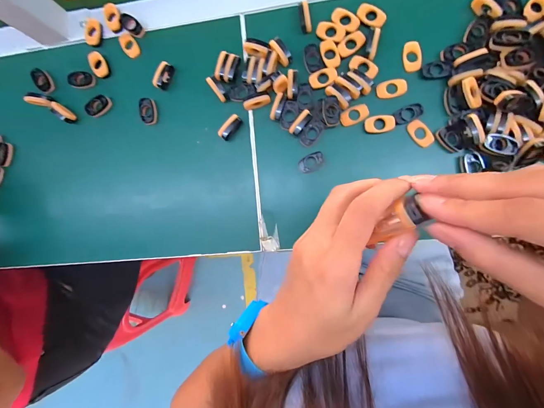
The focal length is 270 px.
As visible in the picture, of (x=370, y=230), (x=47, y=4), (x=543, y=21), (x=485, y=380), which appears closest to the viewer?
(x=370, y=230)

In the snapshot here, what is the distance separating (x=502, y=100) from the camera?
10.98 inches

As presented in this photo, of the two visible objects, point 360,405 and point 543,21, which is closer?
point 360,405

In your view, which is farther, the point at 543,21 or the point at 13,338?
the point at 13,338

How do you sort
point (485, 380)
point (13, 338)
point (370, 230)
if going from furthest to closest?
point (13, 338) → point (485, 380) → point (370, 230)

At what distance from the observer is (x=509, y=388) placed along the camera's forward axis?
0.557 ft

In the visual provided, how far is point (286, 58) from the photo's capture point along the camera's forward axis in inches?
12.72

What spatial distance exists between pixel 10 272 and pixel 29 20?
15.47 inches

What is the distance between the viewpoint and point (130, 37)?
1.173 feet

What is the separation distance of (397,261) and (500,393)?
0.346ft

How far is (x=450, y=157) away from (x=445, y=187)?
0.204 metres

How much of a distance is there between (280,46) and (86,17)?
27.2cm

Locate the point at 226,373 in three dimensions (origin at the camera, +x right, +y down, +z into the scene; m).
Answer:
(-0.033, 0.122, 0.198)

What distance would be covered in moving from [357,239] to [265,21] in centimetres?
32.0

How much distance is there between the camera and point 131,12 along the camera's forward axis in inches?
13.92

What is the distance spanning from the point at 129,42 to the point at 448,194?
1.339 ft

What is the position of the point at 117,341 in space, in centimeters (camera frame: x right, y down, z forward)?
(-44.5, 39.6, 79.0)

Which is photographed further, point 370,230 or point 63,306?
point 63,306

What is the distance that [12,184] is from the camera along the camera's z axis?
1.302ft

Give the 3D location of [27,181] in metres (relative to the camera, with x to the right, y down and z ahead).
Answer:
(-0.358, -0.033, 0.403)

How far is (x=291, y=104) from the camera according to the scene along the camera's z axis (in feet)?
1.076

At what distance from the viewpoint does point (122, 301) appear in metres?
0.606

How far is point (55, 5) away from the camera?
0.348 meters
